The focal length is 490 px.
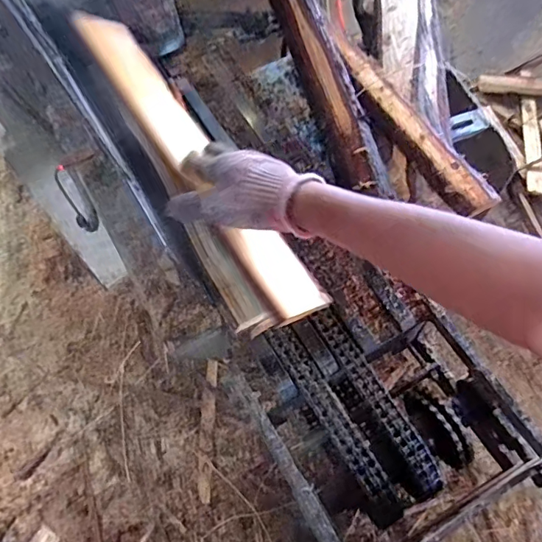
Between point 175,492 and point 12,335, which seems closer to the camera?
point 175,492

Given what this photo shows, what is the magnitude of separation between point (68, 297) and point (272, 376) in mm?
1171

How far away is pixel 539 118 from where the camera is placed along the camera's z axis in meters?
1.84

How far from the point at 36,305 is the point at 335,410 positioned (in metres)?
1.30

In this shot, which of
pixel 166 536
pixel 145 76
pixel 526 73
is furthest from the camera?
pixel 526 73

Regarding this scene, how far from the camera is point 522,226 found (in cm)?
163.3

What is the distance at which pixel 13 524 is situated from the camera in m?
1.31

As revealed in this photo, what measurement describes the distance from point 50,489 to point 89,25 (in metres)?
1.20

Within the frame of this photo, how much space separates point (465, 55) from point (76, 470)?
2.10 m

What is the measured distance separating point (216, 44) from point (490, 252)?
2.280 ft

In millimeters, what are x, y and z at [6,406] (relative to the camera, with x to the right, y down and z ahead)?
(-780, 401, 1458)

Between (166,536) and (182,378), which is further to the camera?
(182,378)

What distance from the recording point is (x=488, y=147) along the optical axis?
1719 millimetres

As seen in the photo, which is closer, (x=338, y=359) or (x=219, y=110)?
(x=338, y=359)

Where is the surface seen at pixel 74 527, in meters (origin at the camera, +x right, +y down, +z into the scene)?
(-0.524, 0.684, 1.289)

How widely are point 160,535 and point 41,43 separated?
116.3 cm

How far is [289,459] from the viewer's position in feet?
1.81

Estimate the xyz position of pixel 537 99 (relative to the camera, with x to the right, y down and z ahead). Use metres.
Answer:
(1.027, -0.660, 1.883)

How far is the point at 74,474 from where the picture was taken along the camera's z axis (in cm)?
134.9

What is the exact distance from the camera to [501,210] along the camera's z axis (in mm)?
1590

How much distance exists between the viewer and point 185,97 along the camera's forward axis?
0.83 m

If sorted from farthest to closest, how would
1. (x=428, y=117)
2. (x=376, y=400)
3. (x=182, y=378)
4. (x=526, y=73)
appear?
(x=526, y=73), (x=182, y=378), (x=428, y=117), (x=376, y=400)

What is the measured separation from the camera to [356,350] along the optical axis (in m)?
0.61
